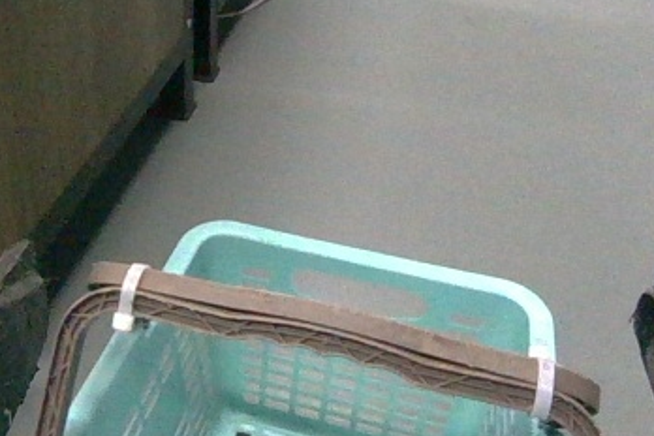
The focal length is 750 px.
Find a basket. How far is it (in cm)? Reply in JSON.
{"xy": [358, 273], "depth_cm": 57.7}
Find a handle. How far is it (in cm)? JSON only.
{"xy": [339, 327], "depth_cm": 37.1}
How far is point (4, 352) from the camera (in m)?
0.089
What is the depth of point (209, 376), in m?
0.619
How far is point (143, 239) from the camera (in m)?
0.861
